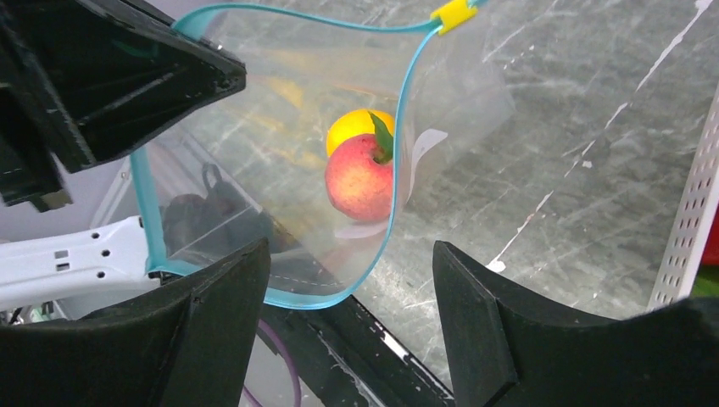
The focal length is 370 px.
how much further is point [303, 212] than point [497, 256] from the cam
1. 3.7 inches 2. 2.2 inches
Answer: 1. 3.7 inches
the depth at point [669, 33]?
1. 27.6 inches 2. 12.6 inches
Answer: 2. 12.6 inches
How far off is point [471, 117] from whoever took this picture?
1. 15.1 inches 2. 4.2 inches 3. 6.4 inches 4. 9.8 inches
Answer: 1. 15.1 inches
